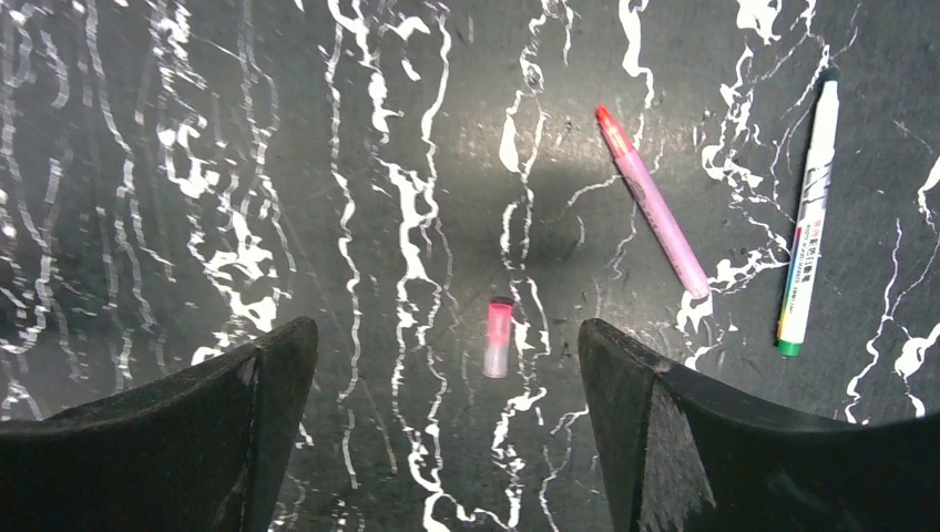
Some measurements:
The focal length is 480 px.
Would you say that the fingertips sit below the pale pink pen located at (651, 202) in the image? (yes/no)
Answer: yes
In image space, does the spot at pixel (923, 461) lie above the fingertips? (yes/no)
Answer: no
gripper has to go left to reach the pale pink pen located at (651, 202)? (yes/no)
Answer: no
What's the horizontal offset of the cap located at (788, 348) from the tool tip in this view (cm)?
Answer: 16.6 to the right
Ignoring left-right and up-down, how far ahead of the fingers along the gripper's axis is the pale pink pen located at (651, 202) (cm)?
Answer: 9.1
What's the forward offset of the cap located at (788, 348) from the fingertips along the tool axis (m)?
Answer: 0.038
